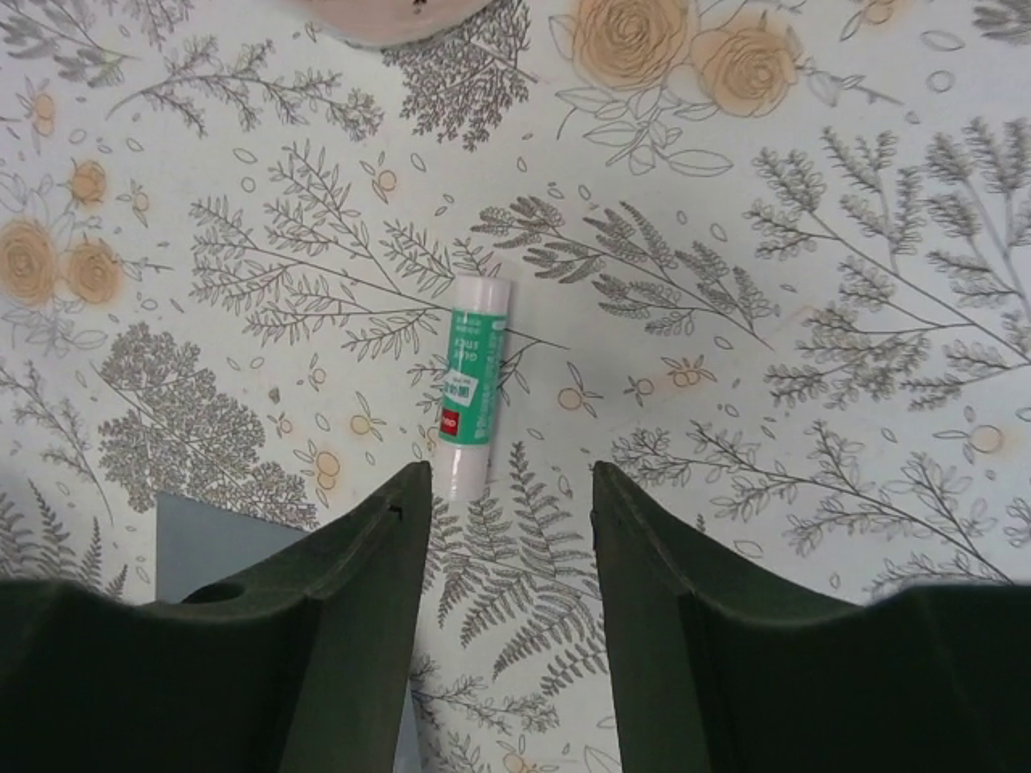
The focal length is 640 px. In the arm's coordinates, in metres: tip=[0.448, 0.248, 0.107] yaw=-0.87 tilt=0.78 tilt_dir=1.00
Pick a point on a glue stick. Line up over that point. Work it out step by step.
Glue stick: at (477, 314)
Going straight down, the gripper lands at: (579, 413)
Offset right in the picture ≈ -0.033 m
Offset up in the picture ≈ 0.036 m
Picture right, in the arm's axes = (cos(yaw), sin(yaw)) = (cos(-0.87), sin(-0.87)) = (0.645, -0.764)
Picture up, in the arm's axes = (-sin(yaw), cos(yaw)) = (0.764, 0.645)
Move = offset right · picture right + offset up · picture up = -0.033 · (0.645, -0.764) + 0.036 · (0.764, 0.645) = (0.006, 0.048) m
Target = tip + move = (0.448, 0.248) + (0.006, 0.048) = (0.454, 0.296) m
Distance to move = √(0.006² + 0.048²) = 0.048 m
Lined up before the move (within 0.02 m)? 0.048 ≥ 0.02, so no
